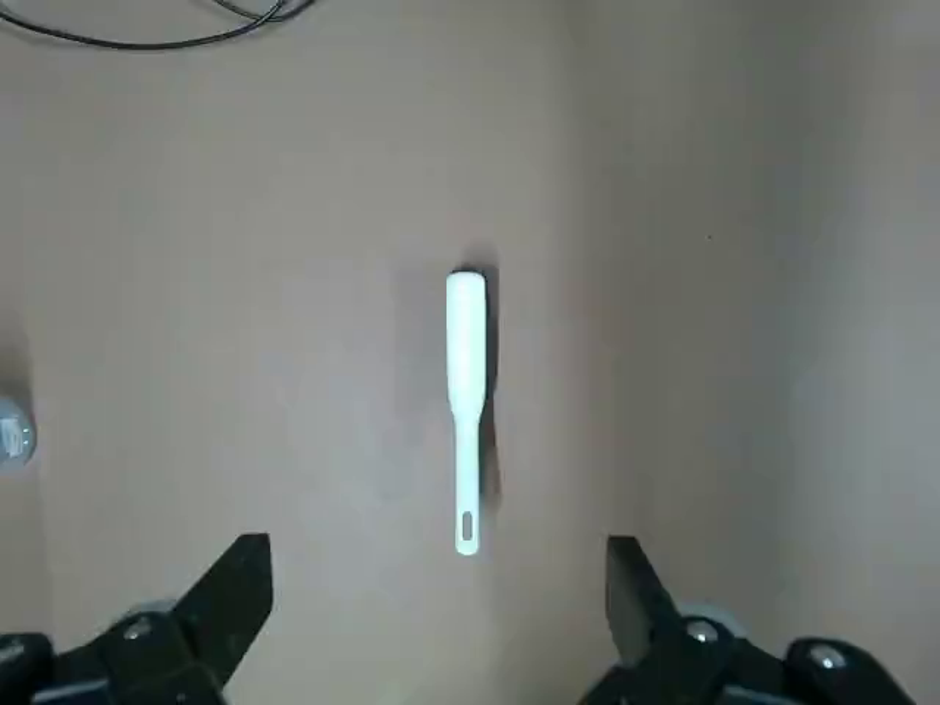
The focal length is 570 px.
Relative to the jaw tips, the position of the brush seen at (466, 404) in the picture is higher.
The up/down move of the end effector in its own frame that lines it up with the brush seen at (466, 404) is 4 centimetres down.
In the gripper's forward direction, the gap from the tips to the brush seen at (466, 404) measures 41 centimetres.
